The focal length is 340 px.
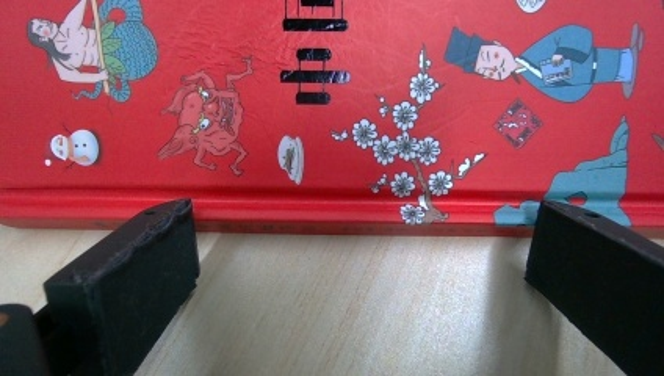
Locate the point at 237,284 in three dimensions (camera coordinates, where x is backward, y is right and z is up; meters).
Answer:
(-0.093, -0.026, -0.026)

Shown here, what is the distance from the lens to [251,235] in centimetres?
9.6

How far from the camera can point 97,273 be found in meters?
0.05

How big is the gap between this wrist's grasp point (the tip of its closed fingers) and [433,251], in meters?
0.03

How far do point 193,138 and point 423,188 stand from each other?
59 mm

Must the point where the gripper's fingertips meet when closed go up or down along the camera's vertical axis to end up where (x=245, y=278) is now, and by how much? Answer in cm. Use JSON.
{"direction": "down", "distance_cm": 1.7}

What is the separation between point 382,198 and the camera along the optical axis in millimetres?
86

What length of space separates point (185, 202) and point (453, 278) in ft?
0.24

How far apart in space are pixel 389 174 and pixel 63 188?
0.282ft

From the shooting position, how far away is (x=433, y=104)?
83 millimetres

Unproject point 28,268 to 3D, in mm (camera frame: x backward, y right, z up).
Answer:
(-96, -86, -23)

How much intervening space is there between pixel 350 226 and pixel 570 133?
0.194ft

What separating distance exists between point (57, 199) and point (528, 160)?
122mm

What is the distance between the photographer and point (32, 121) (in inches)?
3.42

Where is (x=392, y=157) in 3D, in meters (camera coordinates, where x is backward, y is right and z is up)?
(-0.084, 0.015, 0.008)

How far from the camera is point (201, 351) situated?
0.282 ft

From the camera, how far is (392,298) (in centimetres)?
9.1

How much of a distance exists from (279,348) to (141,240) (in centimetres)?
4.5

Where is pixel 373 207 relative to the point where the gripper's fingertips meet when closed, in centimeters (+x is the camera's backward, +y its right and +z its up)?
(2.8, 0.1, 0.3)

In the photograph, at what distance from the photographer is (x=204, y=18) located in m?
0.08

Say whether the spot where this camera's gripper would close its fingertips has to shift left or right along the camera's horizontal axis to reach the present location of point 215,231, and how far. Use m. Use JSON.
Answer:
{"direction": "left", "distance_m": 0.041}

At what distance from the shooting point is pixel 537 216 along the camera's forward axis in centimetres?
7.9
